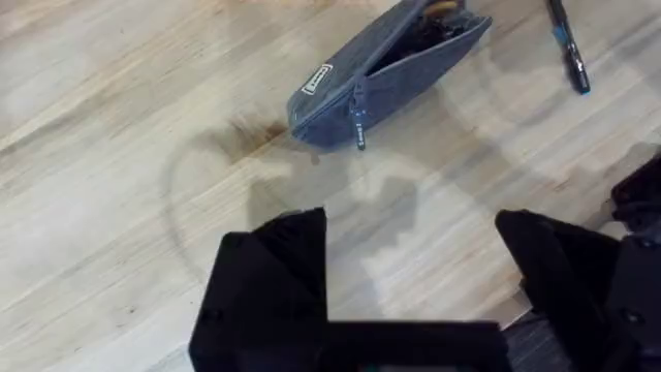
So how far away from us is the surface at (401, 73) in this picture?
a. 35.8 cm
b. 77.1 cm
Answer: a
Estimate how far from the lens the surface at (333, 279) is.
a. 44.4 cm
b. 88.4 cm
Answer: a
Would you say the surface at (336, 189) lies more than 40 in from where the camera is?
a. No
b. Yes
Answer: a
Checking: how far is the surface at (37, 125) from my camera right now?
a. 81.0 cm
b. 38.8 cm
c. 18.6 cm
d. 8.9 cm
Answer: b
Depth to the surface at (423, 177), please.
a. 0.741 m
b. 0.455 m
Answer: b
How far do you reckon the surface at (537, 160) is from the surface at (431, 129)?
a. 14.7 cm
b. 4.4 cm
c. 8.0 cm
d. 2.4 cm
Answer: a
